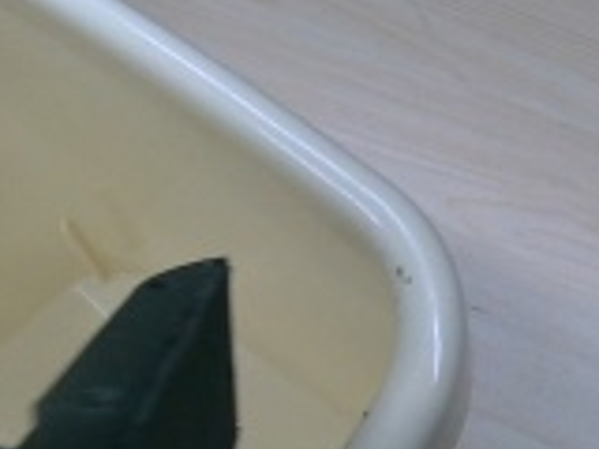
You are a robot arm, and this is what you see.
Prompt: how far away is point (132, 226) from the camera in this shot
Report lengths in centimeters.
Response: 22.4 cm, roughly.

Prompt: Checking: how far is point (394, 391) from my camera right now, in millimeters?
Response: The camera is 108 mm from point (394, 391).

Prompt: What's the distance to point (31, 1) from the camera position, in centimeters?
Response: Roughly 15.9 cm.

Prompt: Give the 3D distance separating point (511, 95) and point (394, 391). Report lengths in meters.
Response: About 0.216 m, straight-line.

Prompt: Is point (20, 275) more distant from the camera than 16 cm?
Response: Yes.

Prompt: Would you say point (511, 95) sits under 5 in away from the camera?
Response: No.

